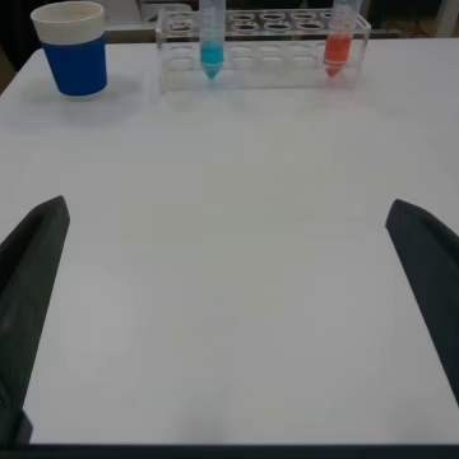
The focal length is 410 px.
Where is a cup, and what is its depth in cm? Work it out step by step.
Location: (68, 21)
Opposite edges: (44, 50), (103, 47)
Size in the image = sqrt((103 - 44)^2 + (50 - 47)^2) = 59 px
Physical size: about 6.4 cm
Distance = focal length * physical size / size in the image = 410 * 6.4 / 59 = 44.5 cm
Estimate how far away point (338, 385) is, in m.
0.23
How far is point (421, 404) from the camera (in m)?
0.22
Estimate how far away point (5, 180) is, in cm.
37.5
